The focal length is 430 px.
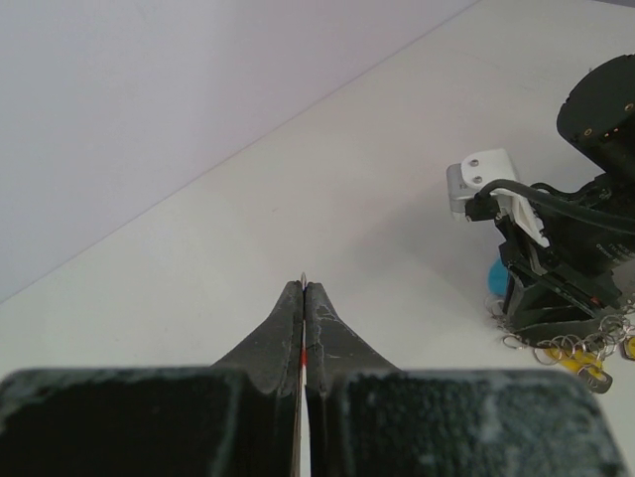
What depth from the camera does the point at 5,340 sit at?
23.67 inches

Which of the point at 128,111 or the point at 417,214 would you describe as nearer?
the point at 417,214

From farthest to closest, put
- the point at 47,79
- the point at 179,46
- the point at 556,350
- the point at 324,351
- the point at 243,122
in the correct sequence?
the point at 243,122 > the point at 179,46 > the point at 47,79 > the point at 556,350 > the point at 324,351

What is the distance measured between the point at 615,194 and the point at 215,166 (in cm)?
58.3

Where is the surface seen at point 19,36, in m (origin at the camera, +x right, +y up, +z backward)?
(-0.350, 0.237, -0.494)

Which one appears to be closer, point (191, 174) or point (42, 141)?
point (42, 141)

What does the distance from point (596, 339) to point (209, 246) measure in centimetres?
46.7

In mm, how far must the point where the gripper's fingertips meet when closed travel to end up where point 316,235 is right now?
413

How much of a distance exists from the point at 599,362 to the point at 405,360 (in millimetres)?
167

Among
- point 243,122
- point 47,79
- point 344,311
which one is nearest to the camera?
point 344,311

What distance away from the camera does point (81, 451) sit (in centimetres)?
3.0

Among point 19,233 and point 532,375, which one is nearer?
point 532,375

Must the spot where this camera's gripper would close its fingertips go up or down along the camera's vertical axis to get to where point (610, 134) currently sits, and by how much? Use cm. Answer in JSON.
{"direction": "up", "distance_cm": 7.6}

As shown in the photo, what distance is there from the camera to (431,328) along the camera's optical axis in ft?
1.431

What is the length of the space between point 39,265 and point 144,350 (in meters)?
0.273

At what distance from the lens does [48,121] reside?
55.7cm

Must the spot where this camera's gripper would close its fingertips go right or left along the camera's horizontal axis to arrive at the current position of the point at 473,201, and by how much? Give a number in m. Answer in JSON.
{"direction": "right", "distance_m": 0.111}

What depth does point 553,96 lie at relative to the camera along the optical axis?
1.972 feet

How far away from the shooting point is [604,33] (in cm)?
66.0

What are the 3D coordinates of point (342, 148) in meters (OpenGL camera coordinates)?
(0.038, 0.138, -0.661)

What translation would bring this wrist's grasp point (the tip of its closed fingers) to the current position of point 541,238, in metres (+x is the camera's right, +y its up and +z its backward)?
(0.158, 0.018, -0.145)

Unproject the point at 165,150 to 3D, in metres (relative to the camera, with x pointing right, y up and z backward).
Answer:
(-0.237, 0.136, -0.662)

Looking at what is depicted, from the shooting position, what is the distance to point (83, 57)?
1.769ft

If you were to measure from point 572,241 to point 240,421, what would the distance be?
323mm

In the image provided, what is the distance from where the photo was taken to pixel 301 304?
121 millimetres

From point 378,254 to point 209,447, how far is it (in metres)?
0.490

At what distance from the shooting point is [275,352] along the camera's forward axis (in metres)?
0.086
